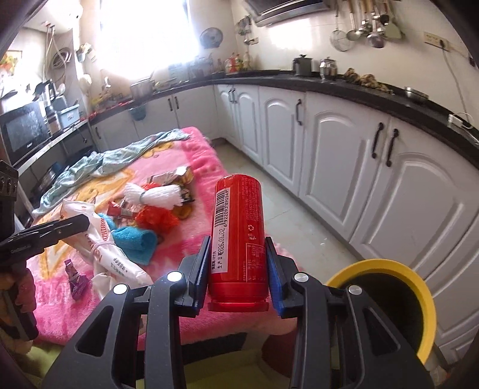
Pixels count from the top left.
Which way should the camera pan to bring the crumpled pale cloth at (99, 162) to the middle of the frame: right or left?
left
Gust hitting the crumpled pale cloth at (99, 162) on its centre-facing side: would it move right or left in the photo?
left
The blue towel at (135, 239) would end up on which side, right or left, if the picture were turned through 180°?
right
